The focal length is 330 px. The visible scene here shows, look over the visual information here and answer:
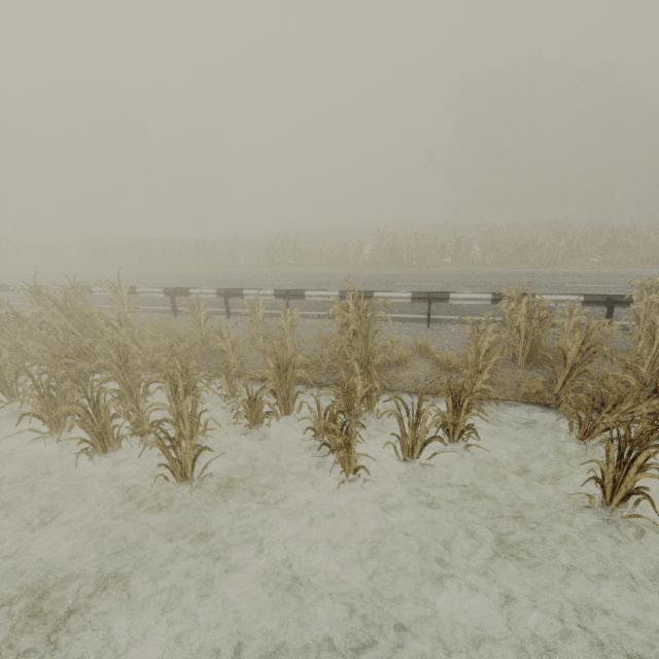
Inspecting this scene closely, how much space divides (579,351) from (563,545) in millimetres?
2771

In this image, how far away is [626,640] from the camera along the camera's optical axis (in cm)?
308

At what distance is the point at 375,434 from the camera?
5.95m

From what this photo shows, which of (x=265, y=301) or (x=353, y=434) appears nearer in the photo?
(x=353, y=434)

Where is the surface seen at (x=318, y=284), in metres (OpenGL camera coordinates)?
(-0.44, 1.81, -13.34)

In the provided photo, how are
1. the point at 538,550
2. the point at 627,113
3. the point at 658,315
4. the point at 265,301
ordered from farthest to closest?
the point at 627,113, the point at 265,301, the point at 658,315, the point at 538,550

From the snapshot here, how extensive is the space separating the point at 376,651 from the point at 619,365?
6619mm

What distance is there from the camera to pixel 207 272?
18.0m

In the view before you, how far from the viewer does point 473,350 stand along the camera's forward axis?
16.3ft

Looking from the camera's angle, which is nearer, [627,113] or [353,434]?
[353,434]

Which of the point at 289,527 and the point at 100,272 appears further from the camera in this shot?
the point at 100,272

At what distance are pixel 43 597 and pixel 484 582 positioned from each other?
489 cm

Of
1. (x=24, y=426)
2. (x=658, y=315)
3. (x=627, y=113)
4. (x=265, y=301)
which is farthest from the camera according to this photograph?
(x=627, y=113)

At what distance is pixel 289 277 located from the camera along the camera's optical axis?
1516cm

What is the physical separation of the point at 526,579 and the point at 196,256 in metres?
23.4

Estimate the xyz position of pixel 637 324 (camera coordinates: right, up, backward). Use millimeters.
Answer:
(6157, 93, -6578)

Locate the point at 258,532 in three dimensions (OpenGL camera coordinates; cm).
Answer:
(-92, -265, -430)

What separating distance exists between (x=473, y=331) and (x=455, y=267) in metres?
12.5

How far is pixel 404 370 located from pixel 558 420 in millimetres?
2705

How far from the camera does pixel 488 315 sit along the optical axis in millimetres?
5582

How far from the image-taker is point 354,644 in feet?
10.4
